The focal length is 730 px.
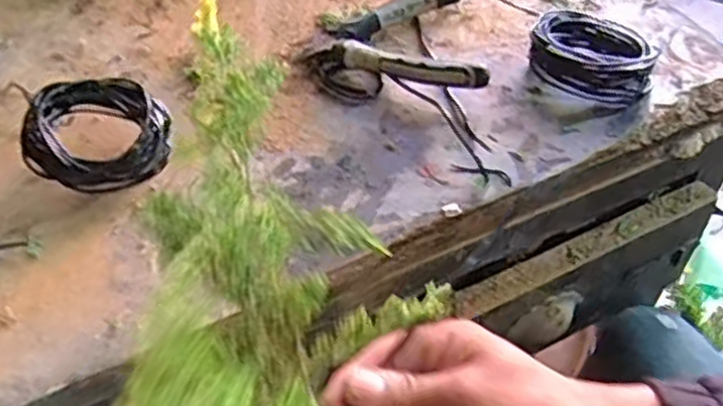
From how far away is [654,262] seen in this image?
0.58 meters

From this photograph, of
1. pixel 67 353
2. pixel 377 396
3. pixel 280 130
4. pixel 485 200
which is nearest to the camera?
pixel 377 396

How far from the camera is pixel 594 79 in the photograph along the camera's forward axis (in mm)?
512

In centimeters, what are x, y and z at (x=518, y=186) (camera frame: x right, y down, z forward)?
(10.4, -1.1, 47.0)

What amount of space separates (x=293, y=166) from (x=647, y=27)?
31.7 cm

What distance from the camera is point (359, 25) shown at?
0.56m

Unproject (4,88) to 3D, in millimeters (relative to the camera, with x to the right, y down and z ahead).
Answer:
(-237, -78, 551)

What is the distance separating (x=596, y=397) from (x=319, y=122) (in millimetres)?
272

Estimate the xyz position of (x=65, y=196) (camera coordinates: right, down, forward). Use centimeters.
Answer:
(-17.6, -0.3, 48.5)

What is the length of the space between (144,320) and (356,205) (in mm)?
138

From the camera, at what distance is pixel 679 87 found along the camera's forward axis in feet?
1.73

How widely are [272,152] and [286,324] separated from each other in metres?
0.22

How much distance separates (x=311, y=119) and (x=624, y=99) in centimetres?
22.7

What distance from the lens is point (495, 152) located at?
48.8cm

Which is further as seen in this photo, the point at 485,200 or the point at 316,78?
the point at 316,78

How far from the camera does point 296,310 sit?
30.2 centimetres

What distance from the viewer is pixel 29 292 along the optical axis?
441 mm

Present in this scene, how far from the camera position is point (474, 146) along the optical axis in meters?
0.49

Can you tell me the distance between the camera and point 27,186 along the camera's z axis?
1.613ft

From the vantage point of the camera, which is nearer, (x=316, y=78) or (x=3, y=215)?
(x=3, y=215)

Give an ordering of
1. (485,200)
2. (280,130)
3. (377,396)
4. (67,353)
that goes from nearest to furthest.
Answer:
(377,396)
(67,353)
(485,200)
(280,130)

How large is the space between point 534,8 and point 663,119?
0.534 ft

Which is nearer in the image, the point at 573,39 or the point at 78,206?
the point at 78,206
